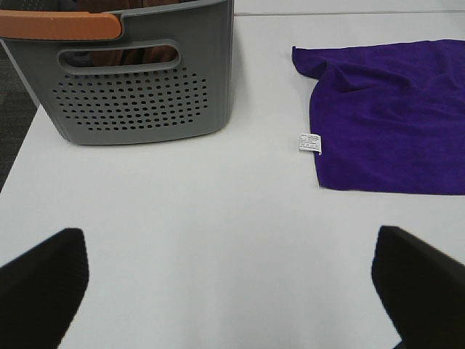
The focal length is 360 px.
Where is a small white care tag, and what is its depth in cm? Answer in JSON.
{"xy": [310, 141], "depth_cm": 46.8}
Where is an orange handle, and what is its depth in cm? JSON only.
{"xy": [18, 25], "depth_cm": 32.3}
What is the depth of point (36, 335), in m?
0.09
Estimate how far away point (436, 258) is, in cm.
9.5
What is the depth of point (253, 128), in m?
0.50
